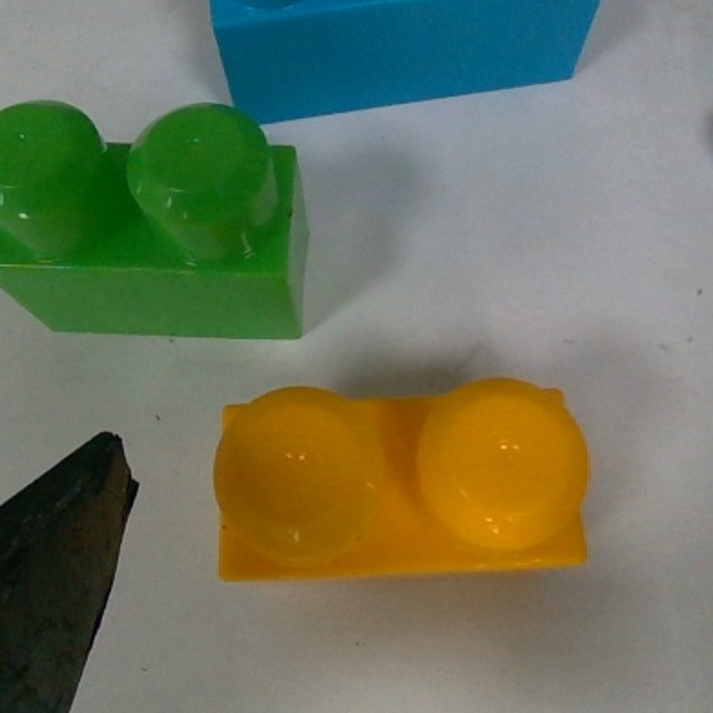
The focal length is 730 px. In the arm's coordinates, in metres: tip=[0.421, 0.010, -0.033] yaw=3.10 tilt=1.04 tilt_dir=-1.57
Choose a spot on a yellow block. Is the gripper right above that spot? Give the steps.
Yellow block: at (400, 484)
Going straight down, the gripper lands at: (422, 480)
Error right in the image ~ -0.003 m
Error up in the image ~ 0.003 m
Image right, in the arm's axes = (cos(yaw), sin(yaw)) = (cos(3.10), sin(3.10)) = (-0.999, 0.042)
Image up, in the arm's axes = (-sin(yaw), cos(yaw)) = (-0.042, -0.999)
Move = error right * image right + error up * image up = -0.003 * (-0.999, 0.042) + 0.003 * (-0.042, -0.999) = (0.003, -0.003) m
Target = tip + move = (0.421, 0.010) + (0.003, -0.003) = (0.424, 0.007) m
Distance to move = sqrt(0.003**2 + (-0.003)**2) = 0.004 m
Lined up (within 0.02 m)? 0.004 < 0.02, so yes
